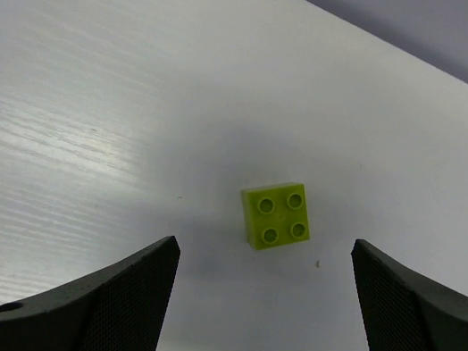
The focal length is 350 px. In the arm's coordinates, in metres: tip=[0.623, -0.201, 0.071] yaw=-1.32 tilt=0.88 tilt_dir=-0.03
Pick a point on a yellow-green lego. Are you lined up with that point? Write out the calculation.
Yellow-green lego: pixel (273, 208)
Going straight down, the gripper lands at: (238, 228)
Gap right in the image: about 0.015 m
Gap up in the image: about 0.013 m
Image right, in the arm's axes = (cos(yaw), sin(yaw)) = (cos(-1.32), sin(-1.32)) = (0.248, -0.969)
Image up, in the arm's axes = (-sin(yaw), cos(yaw)) = (0.969, 0.248)
Move = gap right * image right + gap up * image up = 0.015 * (0.248, -0.969) + 0.013 * (0.969, 0.248) = (0.016, -0.011) m
Target = tip + move = (0.623, -0.201) + (0.016, -0.011) = (0.639, -0.212) m
Distance to move = sqrt(0.016^2 + (-0.011)^2) = 0.019 m
Lined up (within 0.02 m)? 0.019 < 0.02, so yes
